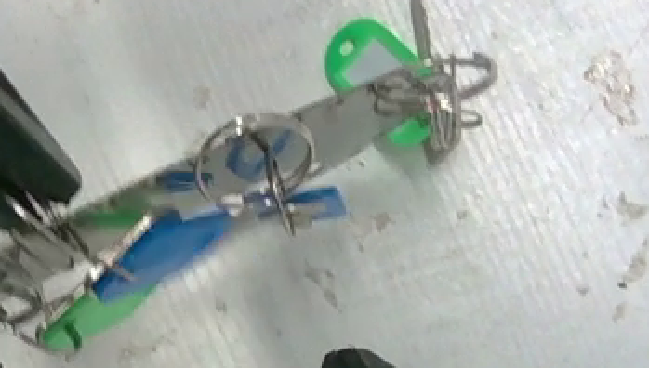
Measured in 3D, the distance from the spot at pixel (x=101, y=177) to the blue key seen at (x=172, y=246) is 118 mm.
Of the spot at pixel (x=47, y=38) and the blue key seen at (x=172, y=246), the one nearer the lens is the blue key seen at (x=172, y=246).
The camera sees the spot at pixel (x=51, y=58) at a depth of 272 mm.
